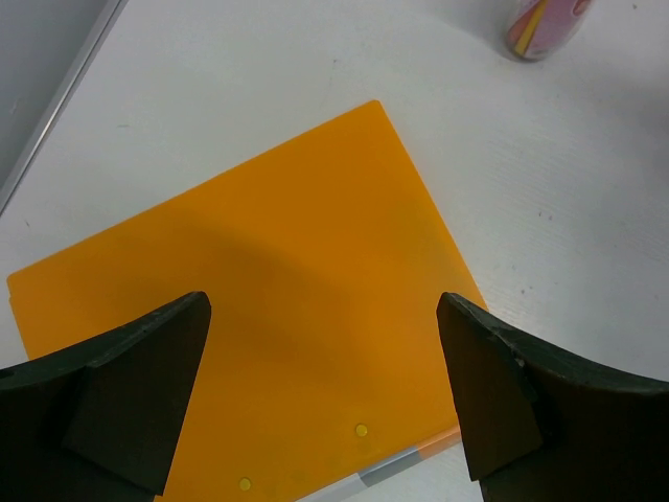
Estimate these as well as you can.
Q1. How far does the camera sit from the spot at (89, 426) in centimetres? Answer in JSON.
A1. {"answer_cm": 8.0}

Q2. What's the range from the camera to the spot at (166, 182) in centimetres? Answer in JSON.
A2. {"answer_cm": 31.3}

Q3. Which sits further from the lens, the spot at (624, 249) or the spot at (480, 359)? Answer in JSON.
A3. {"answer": "spot at (624, 249)"}

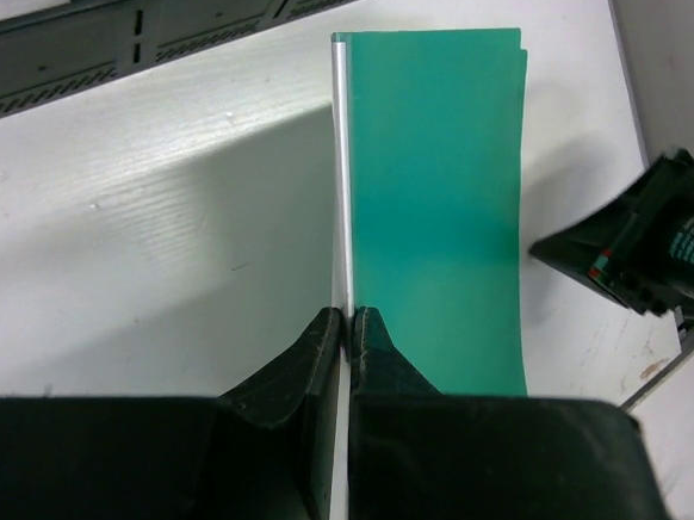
Q4. How far does the camera sit from the spot at (190, 205) in centimetres? Answer in JSON.
A4. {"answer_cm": 26.7}

Q5. What's the range from the camera to the spot at (220, 206) in centimetres? Answer in JSON.
A5. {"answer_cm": 27.4}

Q6. Which sits further from the lens, the spot at (545, 297) or the spot at (287, 503)? Answer in JSON.
A6. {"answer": "spot at (545, 297)"}

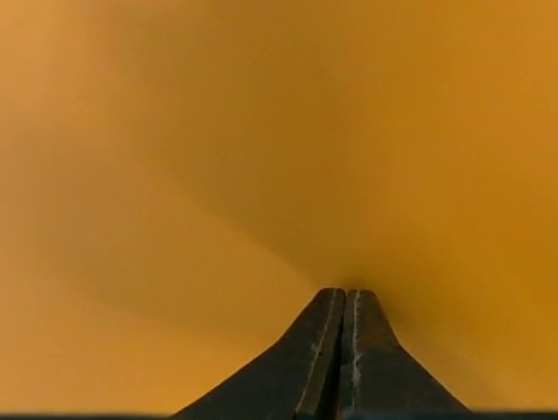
Q7. How far does the camera sit from the spot at (534, 295) in centimetres? Answer in JSON.
A7. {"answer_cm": 13.2}

Q8. What's the range from the camera to the spot at (319, 412) in centimetres? Answer in JSON.
A8. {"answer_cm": 8.0}

Q9. Which sits further from the lens, the spot at (43, 48) or the spot at (445, 184)? Answer in JSON.
A9. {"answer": "spot at (43, 48)"}

